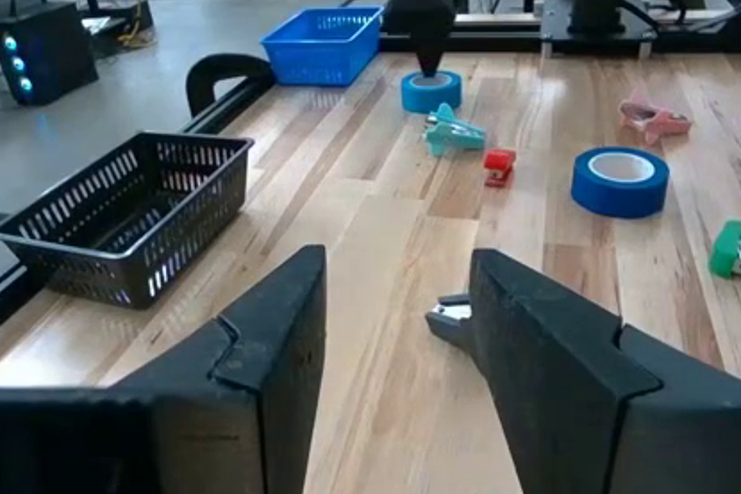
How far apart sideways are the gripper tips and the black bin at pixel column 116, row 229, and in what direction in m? It's 0.192 m to the left.
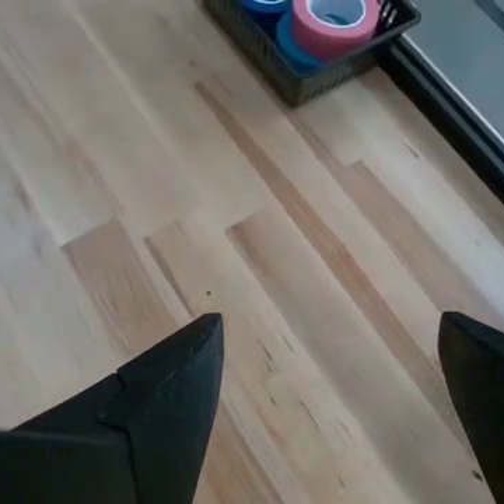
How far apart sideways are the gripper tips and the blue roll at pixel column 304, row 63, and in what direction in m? It's 0.004 m to the left.
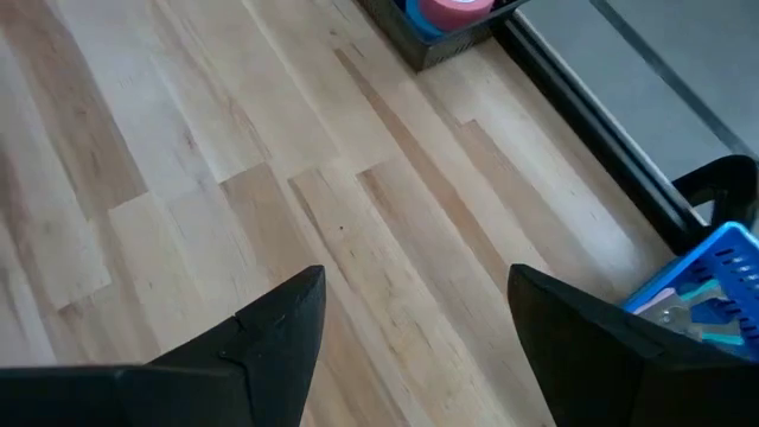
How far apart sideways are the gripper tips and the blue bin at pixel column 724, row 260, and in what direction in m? It's 0.222 m to the right.
